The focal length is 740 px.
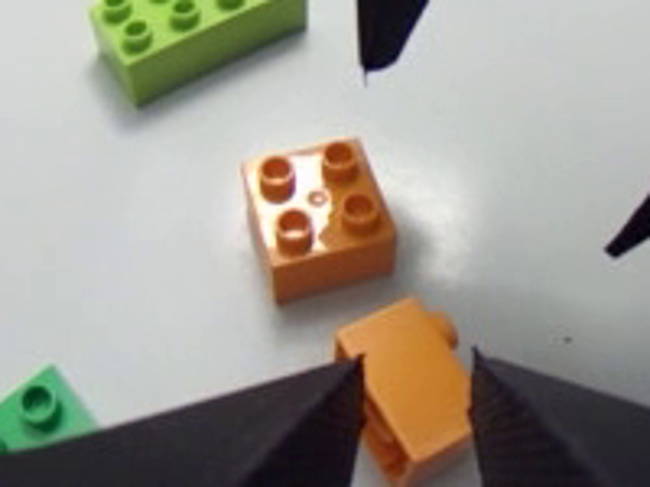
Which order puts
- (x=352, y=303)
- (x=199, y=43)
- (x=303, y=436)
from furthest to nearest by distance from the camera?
(x=199, y=43) > (x=352, y=303) > (x=303, y=436)

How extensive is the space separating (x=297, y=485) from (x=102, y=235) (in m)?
0.125

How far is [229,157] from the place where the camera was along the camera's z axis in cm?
20.8

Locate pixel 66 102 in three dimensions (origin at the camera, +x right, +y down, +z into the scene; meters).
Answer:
(-0.082, -0.042, 0.218)

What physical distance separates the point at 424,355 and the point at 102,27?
0.138 metres

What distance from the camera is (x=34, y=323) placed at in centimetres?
18.1

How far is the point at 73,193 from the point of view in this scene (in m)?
0.201

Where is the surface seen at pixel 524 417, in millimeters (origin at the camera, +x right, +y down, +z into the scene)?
(25, 23, 91)

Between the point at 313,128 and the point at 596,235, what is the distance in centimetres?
8.7

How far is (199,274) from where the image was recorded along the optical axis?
0.189 metres

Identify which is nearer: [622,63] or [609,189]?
[609,189]

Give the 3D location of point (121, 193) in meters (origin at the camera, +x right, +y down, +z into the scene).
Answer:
(-0.057, -0.013, 0.201)

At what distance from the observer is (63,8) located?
0.788ft

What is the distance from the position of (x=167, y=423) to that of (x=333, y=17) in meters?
0.183

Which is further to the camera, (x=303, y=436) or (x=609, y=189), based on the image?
(x=609, y=189)

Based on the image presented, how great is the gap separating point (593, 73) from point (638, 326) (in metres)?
0.092

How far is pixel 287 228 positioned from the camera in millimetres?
176

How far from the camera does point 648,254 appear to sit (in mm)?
192

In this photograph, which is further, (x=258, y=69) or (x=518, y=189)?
(x=258, y=69)

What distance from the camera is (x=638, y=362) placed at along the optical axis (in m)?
0.176

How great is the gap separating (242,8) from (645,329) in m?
0.148

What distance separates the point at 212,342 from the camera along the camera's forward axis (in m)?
0.180

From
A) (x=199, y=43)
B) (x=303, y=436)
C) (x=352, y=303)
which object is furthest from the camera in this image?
(x=199, y=43)
